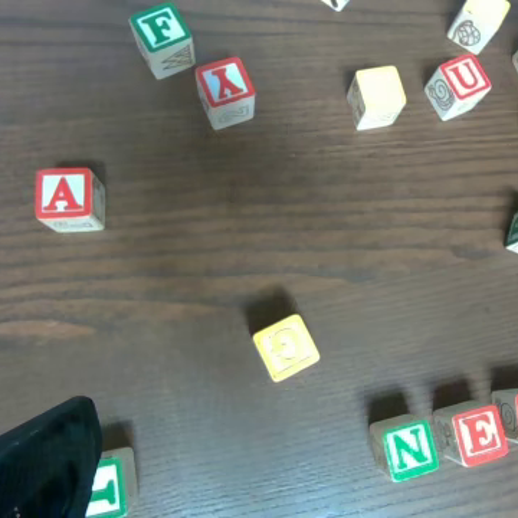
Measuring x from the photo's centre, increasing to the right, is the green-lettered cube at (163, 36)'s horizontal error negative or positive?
negative
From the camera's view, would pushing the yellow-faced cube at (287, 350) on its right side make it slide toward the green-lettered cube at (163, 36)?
yes
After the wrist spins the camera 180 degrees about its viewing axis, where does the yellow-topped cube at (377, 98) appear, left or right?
left
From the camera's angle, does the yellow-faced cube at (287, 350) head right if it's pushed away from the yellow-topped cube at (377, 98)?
no
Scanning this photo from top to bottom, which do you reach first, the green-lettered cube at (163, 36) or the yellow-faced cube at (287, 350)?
the green-lettered cube
